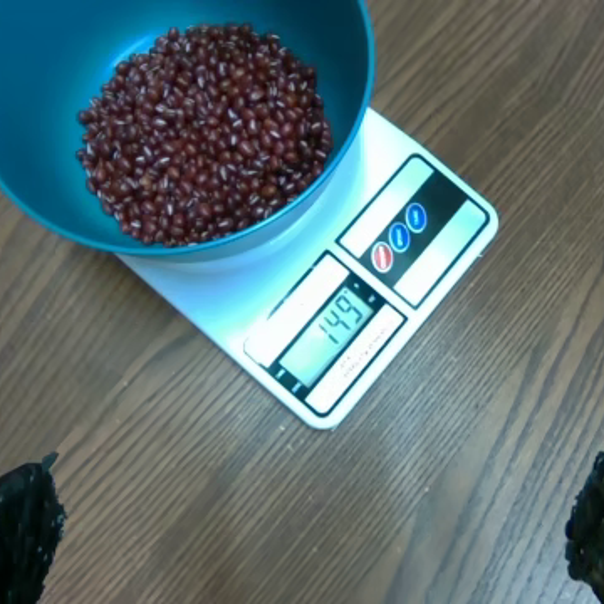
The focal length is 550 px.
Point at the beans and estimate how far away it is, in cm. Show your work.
Position in the image: (208, 131)
Opposite edges: (101, 202), (306, 65)
Apparent span = √((306 − 101)² + (202 − 65)²) = 247 px
True span ≈ 12.3 cm
Depth = focal length × true span ÷ apparent span = 550 × 12.3 ÷ 247 = 27.4 cm
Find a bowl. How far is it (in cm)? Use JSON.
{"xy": [7, 101], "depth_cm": 23.7}
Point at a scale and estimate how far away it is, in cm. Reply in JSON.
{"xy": [215, 314], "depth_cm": 27.8}
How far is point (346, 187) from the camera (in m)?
0.291
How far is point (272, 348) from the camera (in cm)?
27.6
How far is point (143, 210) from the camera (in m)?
0.260
